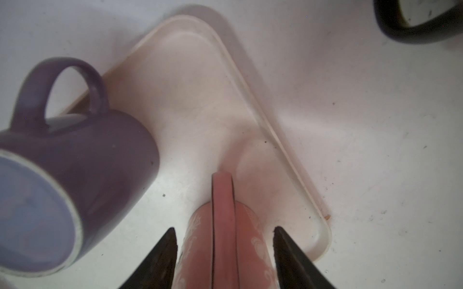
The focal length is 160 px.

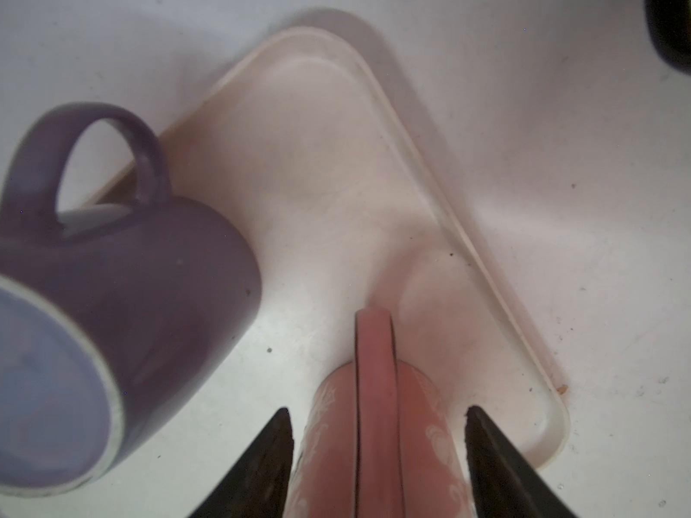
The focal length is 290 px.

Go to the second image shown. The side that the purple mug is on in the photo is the left.
